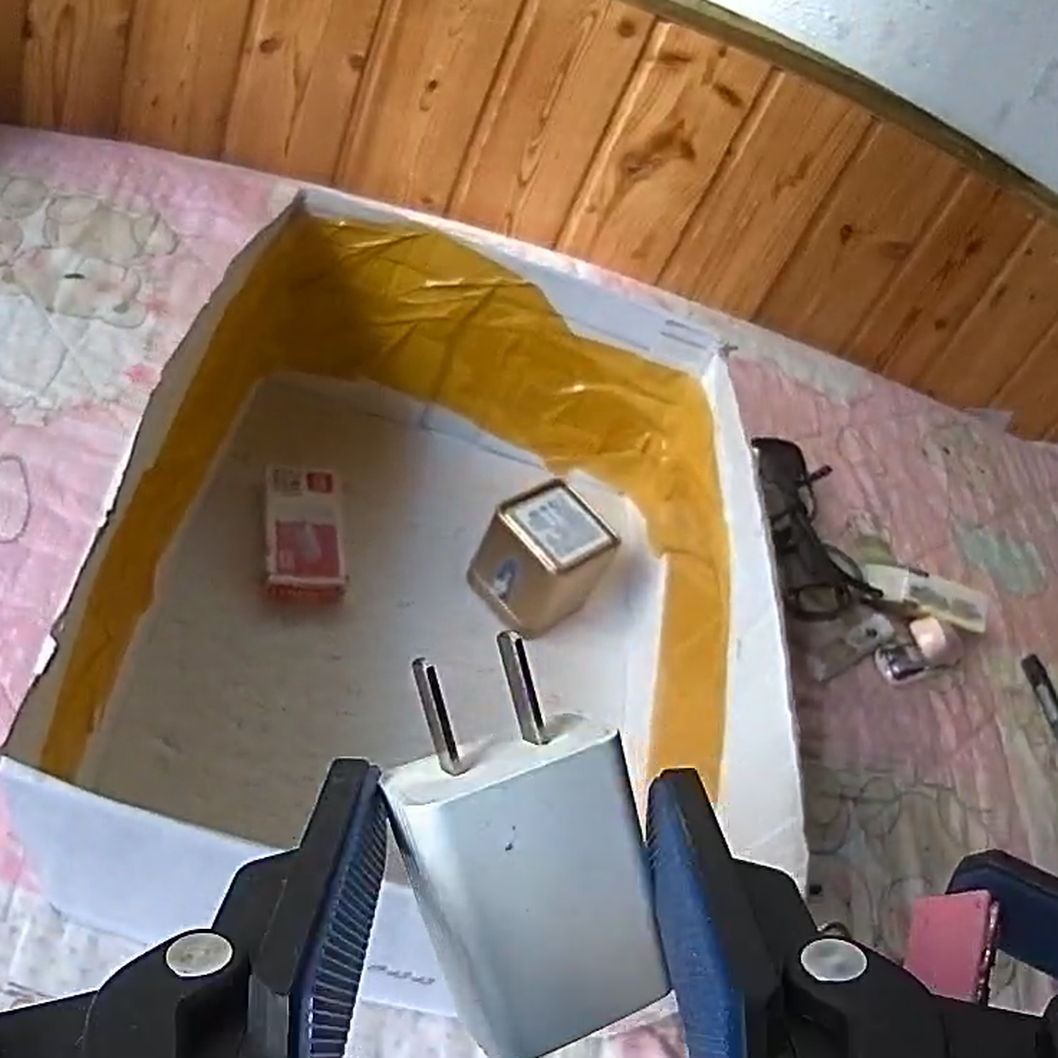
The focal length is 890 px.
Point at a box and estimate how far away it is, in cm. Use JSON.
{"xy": [447, 369], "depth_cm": 44.9}
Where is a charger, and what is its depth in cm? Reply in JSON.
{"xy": [518, 841], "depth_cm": 11.0}
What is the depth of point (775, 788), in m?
0.264
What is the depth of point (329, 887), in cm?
8.9
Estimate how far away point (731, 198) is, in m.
0.626
